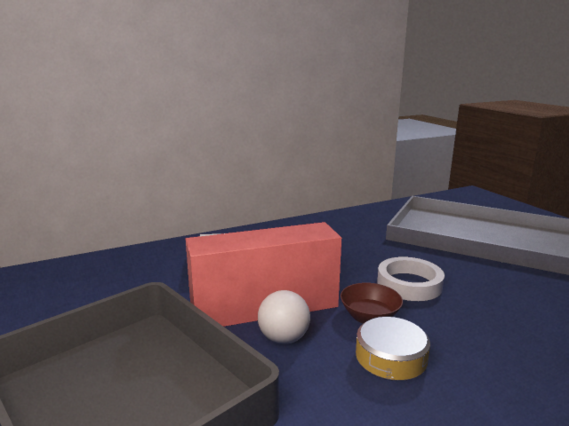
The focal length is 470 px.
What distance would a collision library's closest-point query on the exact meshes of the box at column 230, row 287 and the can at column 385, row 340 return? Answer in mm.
85
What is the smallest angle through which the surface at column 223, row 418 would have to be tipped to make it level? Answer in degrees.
89
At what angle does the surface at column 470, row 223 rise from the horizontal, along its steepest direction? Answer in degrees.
0
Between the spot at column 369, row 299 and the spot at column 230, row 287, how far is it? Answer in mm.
209
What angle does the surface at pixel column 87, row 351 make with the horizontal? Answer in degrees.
0
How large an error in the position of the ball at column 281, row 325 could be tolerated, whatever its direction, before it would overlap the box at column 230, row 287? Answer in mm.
17
